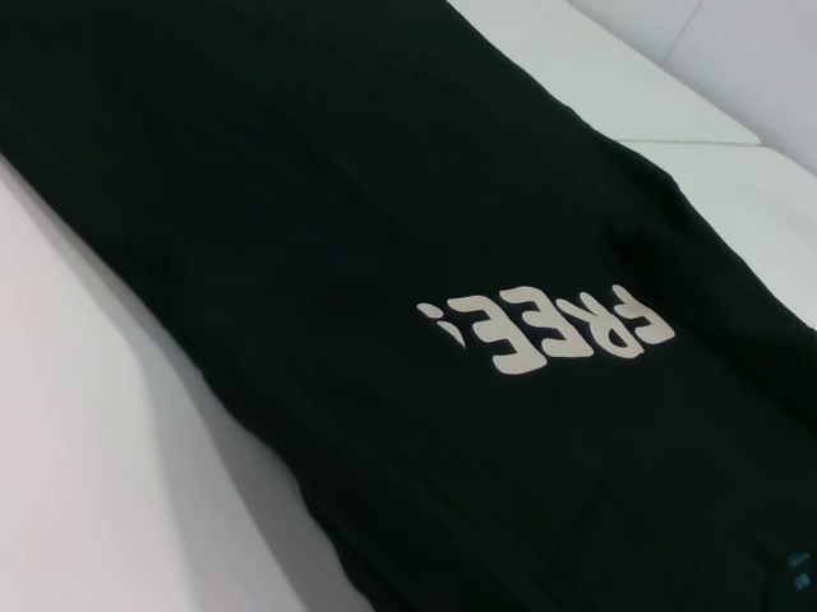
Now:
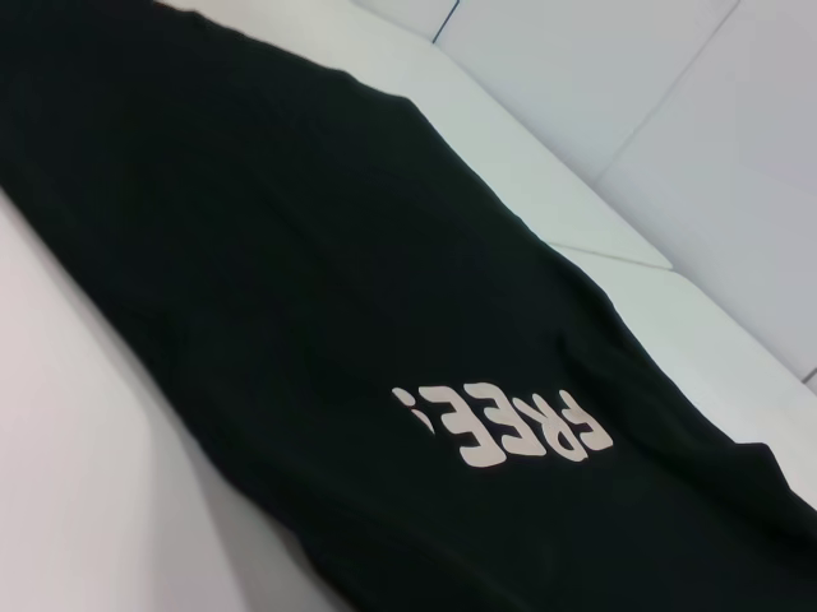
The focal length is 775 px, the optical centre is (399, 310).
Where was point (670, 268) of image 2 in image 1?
[759, 143]
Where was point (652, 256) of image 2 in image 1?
[736, 134]
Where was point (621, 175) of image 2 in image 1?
[691, 48]
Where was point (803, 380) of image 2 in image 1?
out of view
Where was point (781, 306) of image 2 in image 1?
out of view
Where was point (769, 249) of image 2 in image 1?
out of view
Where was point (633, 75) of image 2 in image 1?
out of view
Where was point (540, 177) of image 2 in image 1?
[603, 67]
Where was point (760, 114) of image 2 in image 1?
out of view
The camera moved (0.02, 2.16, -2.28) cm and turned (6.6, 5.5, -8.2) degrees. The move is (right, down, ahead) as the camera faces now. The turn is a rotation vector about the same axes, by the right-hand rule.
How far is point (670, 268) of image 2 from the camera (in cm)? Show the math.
Match in image 1: (759, 143)
Lens distortion: small
Without the rotation = (759, 143) rotated by (-6.6, -5.5, 8.2) degrees = (681, 284)
Disparity in y = 284 − 268 = 16 px
Pixels from centre = 284 − 310 = -26 px
Depth = (focal length × move down − pixels from centre × move ahead) / disparity = (775 × 2.16 − (-26) × (-2.28)) / 16 = (1674 − 59.28) / 16 = 1614.72 / 16 = 100.9 cm
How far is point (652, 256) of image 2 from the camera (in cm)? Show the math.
Match in image 1: (736, 134)
Lens distortion: small
Without the rotation = (736, 134) rotated by (-6.6, -5.5, 8.2) degrees = (661, 272)
Disparity in y = 272 − 256 = 16 px
Pixels from centre = 272 − 310 = -38 px
Depth = (focal length × move down − pixels from centre × move ahead) / disparity = (775 × 2.16 − (-38) × (-2.28)) / 16 = (1674 − 86.64) / 16 = 1587.36 / 16 = 99.2 cm
